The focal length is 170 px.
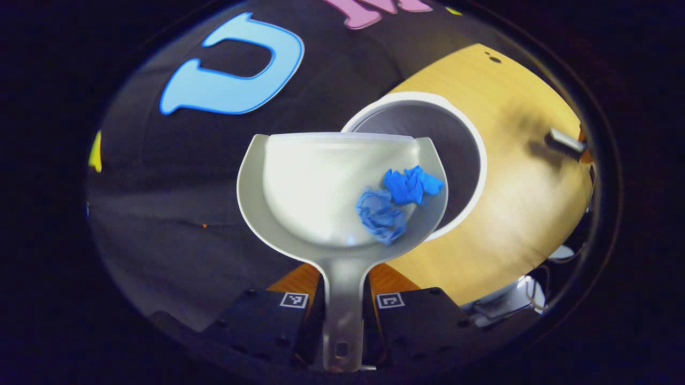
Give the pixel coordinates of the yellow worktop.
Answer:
(514, 176)

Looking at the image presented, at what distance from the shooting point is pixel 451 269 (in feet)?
0.855

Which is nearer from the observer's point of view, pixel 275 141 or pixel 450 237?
pixel 275 141

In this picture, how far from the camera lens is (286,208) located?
14.8 centimetres

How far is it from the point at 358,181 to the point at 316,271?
92 millimetres

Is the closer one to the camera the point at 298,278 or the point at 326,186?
the point at 298,278

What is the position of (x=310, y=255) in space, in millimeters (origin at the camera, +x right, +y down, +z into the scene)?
(-24, 52, 122)

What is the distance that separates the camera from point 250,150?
0.138 metres

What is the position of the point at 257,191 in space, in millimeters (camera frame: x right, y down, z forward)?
(-77, -5, 142)

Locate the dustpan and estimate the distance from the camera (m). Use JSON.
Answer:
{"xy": [316, 187], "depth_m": 0.150}

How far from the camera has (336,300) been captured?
9.0 cm

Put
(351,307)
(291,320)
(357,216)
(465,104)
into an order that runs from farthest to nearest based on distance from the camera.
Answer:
1. (465,104)
2. (357,216)
3. (351,307)
4. (291,320)

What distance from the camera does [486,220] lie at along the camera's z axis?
22.8 cm

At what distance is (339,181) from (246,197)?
3.24 inches

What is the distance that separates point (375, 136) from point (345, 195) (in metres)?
0.068

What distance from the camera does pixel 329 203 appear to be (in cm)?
14.8

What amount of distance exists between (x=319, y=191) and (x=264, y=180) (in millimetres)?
55

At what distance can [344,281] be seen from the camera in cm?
10.0

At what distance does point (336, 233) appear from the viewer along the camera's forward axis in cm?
14.4

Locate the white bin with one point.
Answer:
(471,155)
